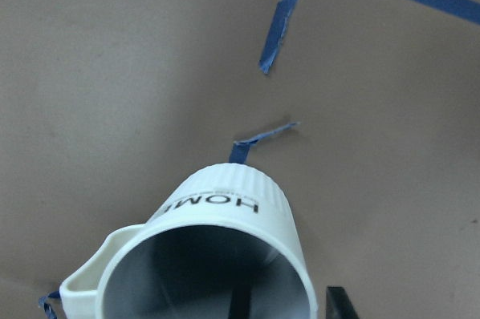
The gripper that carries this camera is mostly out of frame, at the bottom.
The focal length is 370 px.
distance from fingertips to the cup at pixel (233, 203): 5.3cm
